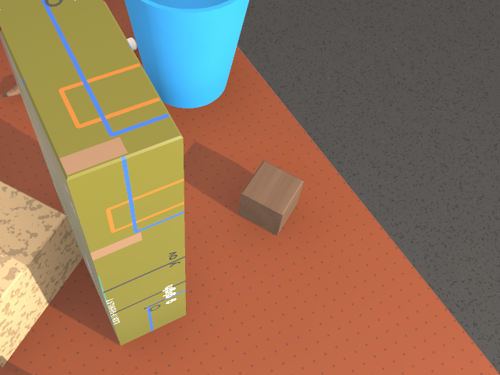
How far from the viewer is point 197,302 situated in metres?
0.370

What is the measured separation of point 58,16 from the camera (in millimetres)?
233

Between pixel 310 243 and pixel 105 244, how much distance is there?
0.183 m

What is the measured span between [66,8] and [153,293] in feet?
0.484

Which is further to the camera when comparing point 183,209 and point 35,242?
point 35,242

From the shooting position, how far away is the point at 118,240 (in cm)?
24.6

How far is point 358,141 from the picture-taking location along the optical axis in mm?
1291

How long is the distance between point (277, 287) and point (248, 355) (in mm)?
47

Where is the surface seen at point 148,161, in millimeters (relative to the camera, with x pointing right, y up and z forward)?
(-35, 9, 211)

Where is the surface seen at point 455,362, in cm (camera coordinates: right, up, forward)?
(12.5, -10.6, 36.4)

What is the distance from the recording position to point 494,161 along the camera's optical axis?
1.295 meters

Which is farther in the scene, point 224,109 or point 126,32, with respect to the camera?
point 126,32

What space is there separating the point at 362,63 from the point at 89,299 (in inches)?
45.85

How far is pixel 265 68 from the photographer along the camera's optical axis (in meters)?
1.378

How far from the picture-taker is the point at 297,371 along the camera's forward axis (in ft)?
1.158

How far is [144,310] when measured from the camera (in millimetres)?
324

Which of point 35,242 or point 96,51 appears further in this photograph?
point 35,242
